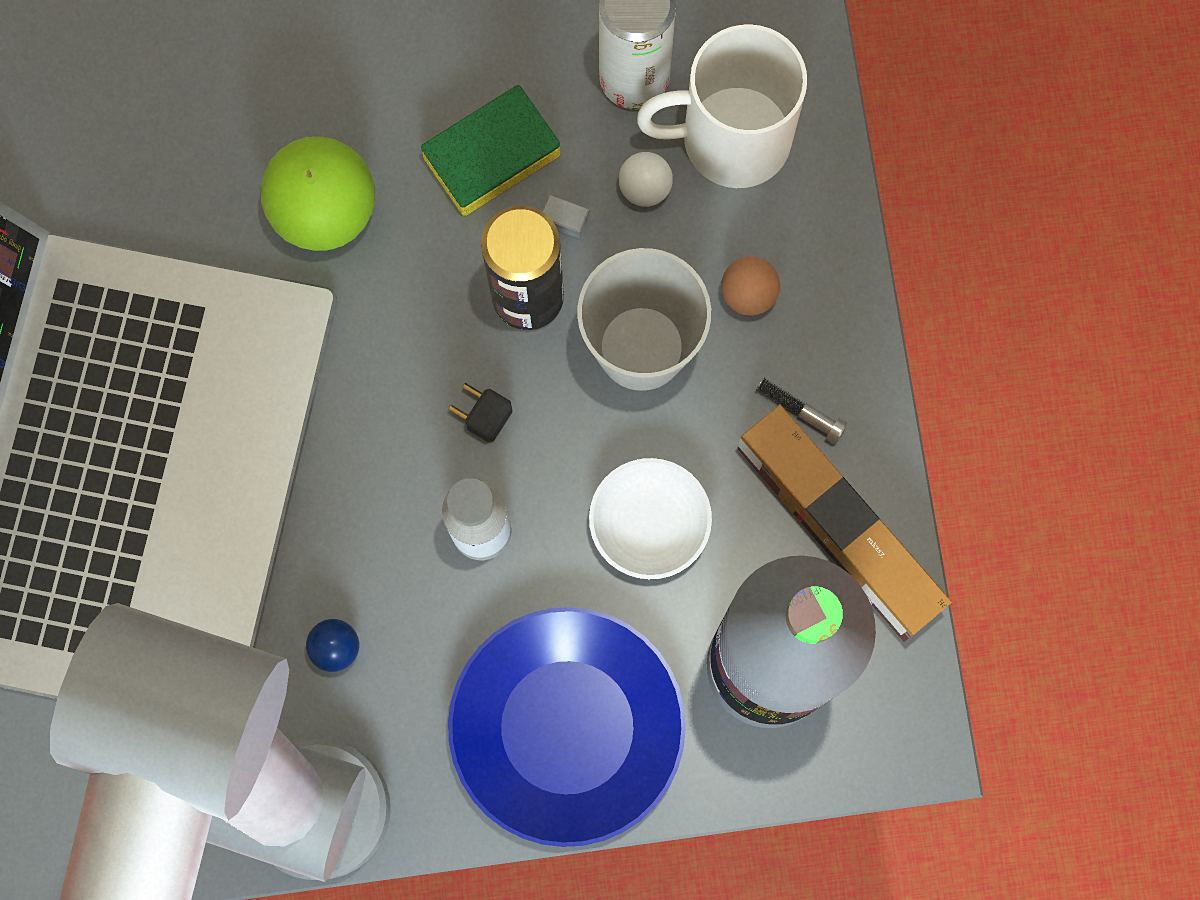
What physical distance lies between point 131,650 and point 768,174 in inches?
29.88

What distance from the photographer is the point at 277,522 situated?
138.5 cm

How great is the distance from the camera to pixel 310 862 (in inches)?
45.79

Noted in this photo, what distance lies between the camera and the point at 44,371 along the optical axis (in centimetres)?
140.7

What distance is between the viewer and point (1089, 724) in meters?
2.043

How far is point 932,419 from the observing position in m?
2.109

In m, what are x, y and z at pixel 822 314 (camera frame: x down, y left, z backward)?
(-0.100, -0.164, -1.428)

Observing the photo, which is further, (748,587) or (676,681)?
(676,681)

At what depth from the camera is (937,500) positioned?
209.1cm

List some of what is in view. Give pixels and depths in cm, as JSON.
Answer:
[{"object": "ball", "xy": [332, 645], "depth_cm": 134.3}]

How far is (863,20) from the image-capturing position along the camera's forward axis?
2203mm

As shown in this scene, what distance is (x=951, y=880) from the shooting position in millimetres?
2011

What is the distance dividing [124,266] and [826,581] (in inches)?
23.80

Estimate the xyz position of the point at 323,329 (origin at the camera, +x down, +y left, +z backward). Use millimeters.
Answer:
(-88, 201, -1414)

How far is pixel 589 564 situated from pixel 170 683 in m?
0.611

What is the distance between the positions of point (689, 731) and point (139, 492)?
0.427 metres

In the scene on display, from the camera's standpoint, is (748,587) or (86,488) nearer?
(748,587)

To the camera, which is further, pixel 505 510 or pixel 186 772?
pixel 505 510
